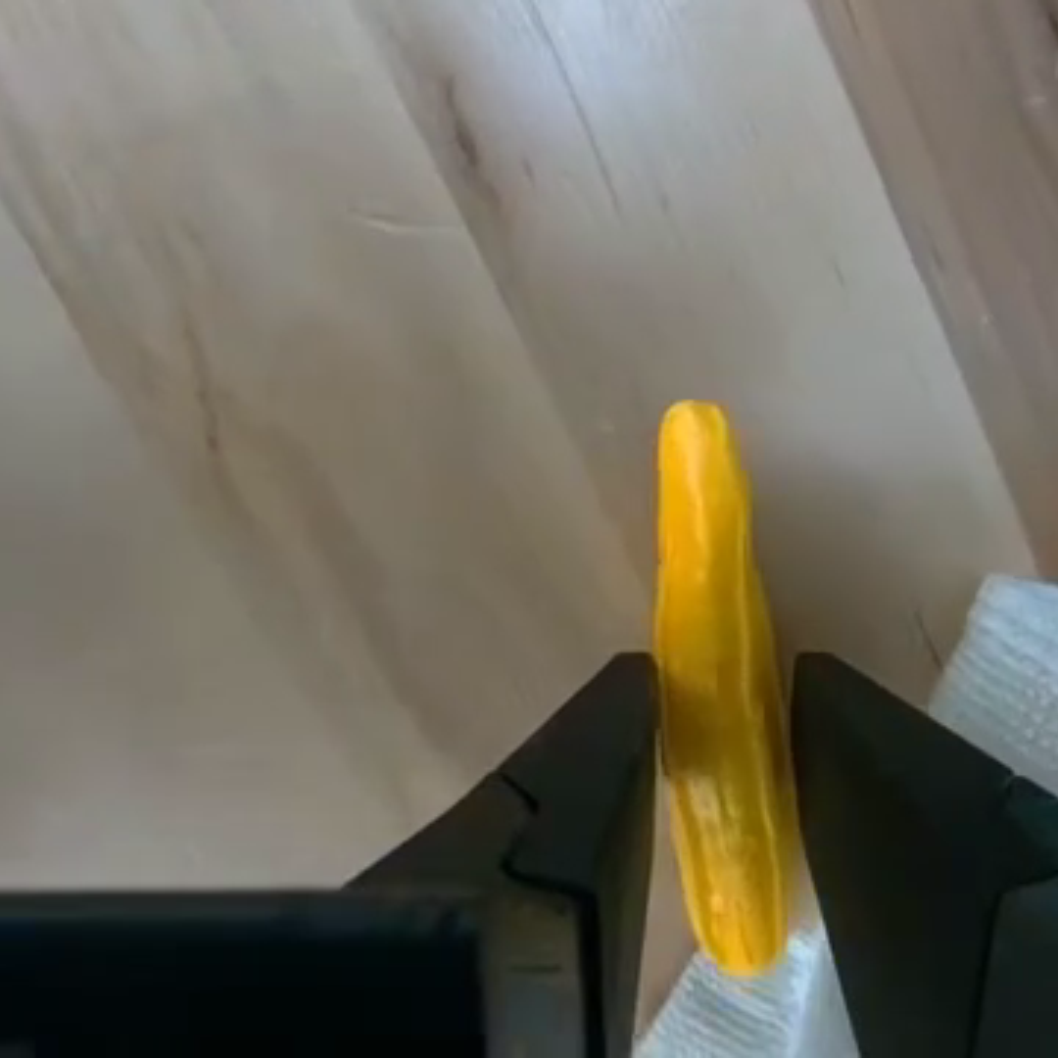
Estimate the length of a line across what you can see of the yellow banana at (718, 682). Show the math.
True size ≈ 6.4 cm
Endpoints: (690, 402), (747, 973)
Size in the image = √((747 − 690)² + (973 − 402)²) = 574 px
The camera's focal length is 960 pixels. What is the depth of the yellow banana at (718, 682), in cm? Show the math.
Depth = focal length × true size ÷ size in the image = 960 × 6.4 ÷ 574 = 10.7 cm
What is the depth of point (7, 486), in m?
0.11
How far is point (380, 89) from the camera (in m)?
0.10
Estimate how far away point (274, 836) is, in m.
0.12
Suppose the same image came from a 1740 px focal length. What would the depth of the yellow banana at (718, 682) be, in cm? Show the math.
Depth = focal length × true size ÷ size in the image = 1740 × 6.4 ÷ 574 = 19.4 cm
